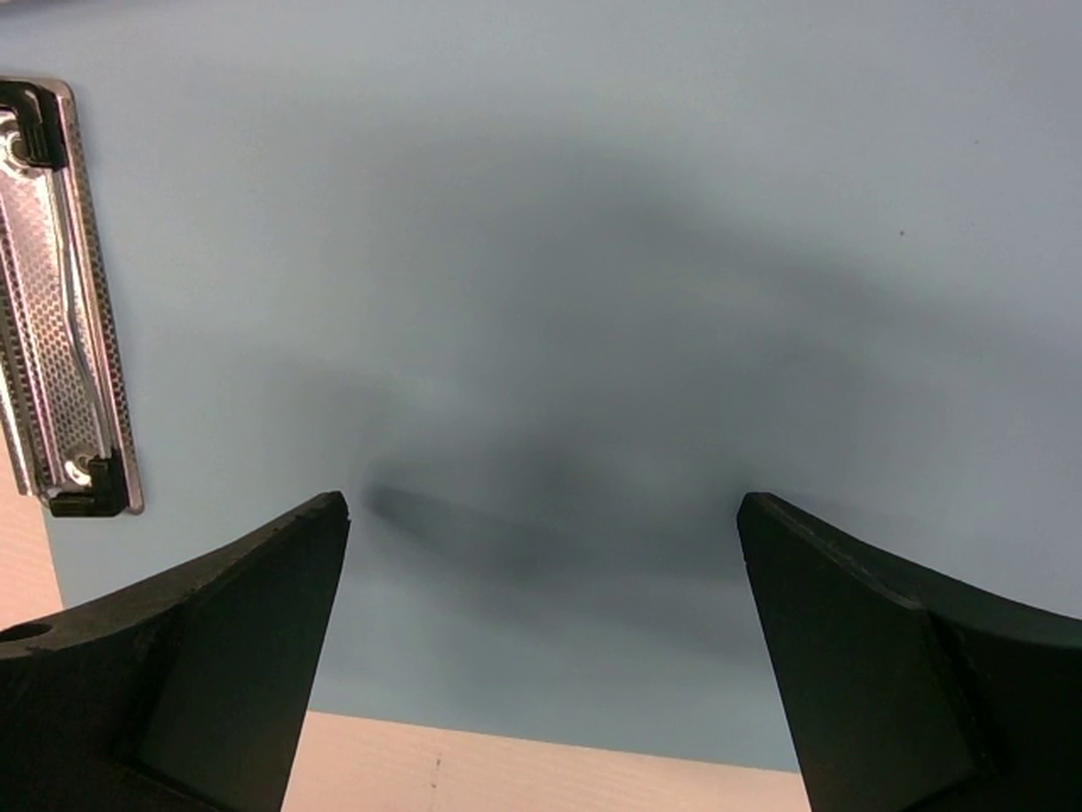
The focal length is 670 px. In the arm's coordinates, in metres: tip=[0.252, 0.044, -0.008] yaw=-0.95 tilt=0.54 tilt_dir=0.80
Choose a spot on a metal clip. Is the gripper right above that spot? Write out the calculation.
Metal clip: at (65, 405)
Going straight down, the gripper lands at: (544, 499)
Gap right in the image: about -0.113 m
Gap up in the image: about 0.022 m
Image right, in the arm's axes = (cos(yaw), sin(yaw)) = (cos(-0.95), sin(-0.95)) = (0.582, -0.813)
Image up, in the arm's axes = (-sin(yaw), cos(yaw)) = (0.813, 0.582)
Move = gap right * image right + gap up * image up = -0.113 * (0.582, -0.813) + 0.022 * (0.813, 0.582) = (-0.048, 0.105) m
Goal = tip + move = (0.252, 0.044) + (-0.048, 0.105) = (0.204, 0.149) m
Length of the move = sqrt((-0.048)^2 + 0.105^2) = 0.115 m
Lined up (within 0.02 m)? 0.115 >= 0.02, so no
